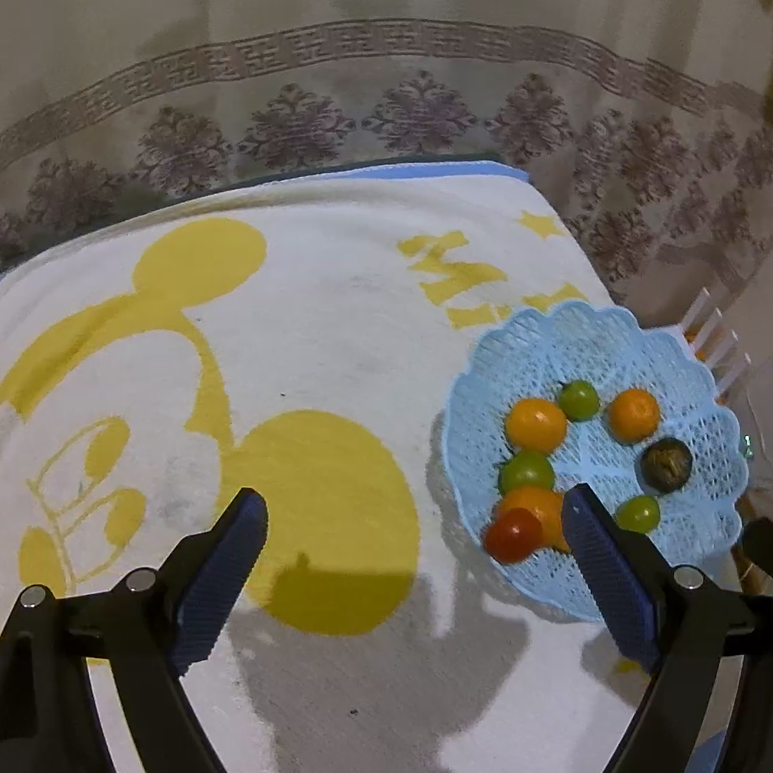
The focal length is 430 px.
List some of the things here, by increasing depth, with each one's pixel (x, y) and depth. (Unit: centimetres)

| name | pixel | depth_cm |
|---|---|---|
| red tomato | [517, 533] | 18.9 |
| orange fruit | [545, 505] | 21.4 |
| green fruit | [641, 514] | 23.3 |
| green fruit | [665, 465] | 24.5 |
| green fruit | [527, 467] | 24.5 |
| orange fruit | [538, 424] | 26.3 |
| orange fruit | [634, 415] | 26.7 |
| green fruit | [578, 400] | 28.2 |
| light blue plastic basket | [533, 353] | 29.5 |

